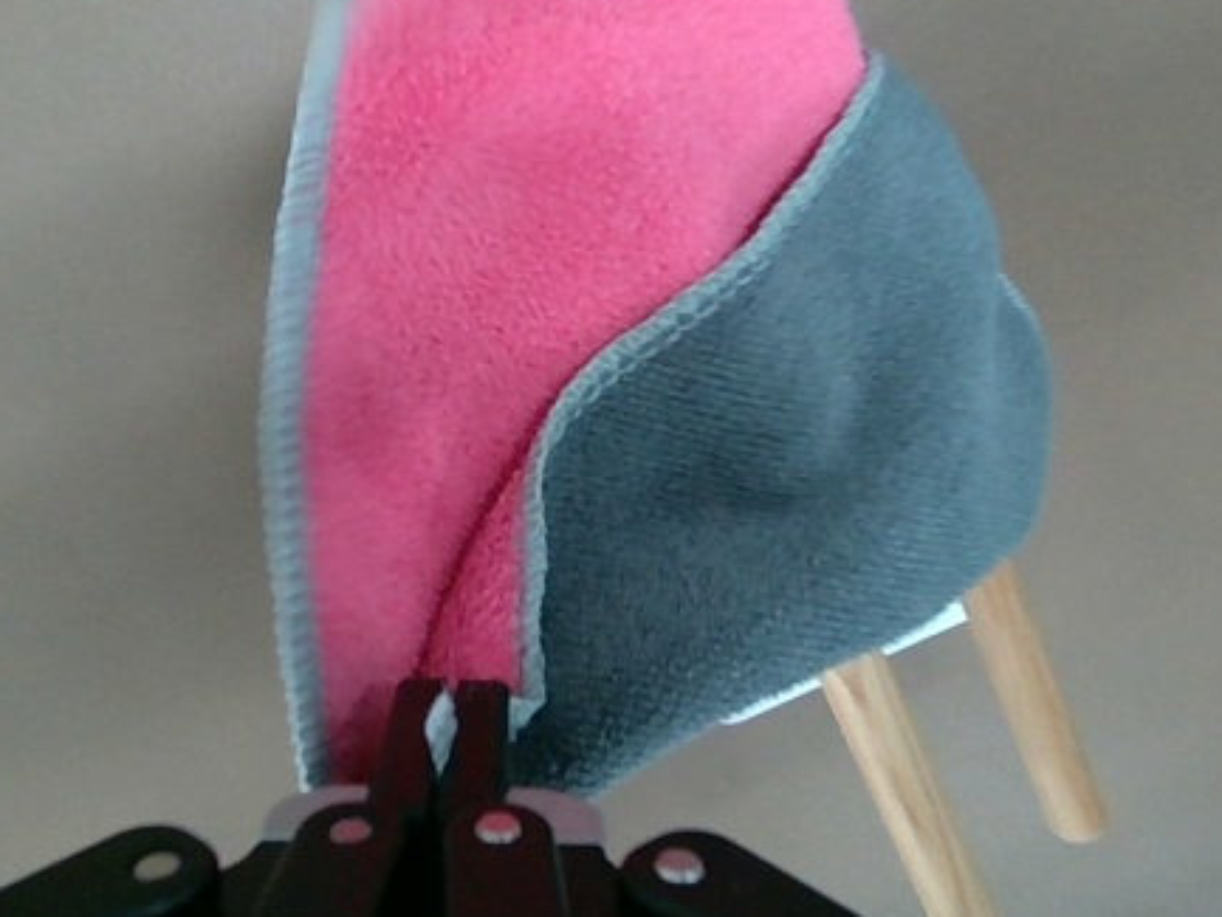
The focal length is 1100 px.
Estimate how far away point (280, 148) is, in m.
0.300
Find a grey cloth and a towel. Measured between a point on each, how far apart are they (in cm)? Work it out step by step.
Grey cloth: pixel (788, 466), depth ~ 18.8 cm
Towel: pixel (658, 390), depth ~ 18.3 cm
Difference in the image plane ~ 2.7 cm
Depth difference = 18.8 - 18.3 = 0.5 cm
Distance = sqrt(difference in the image plane**2 + depth difference**2) = sqrt(2.7**2 + 0.5**2) = 2.7 cm
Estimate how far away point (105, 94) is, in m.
0.293
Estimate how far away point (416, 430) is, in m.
0.175
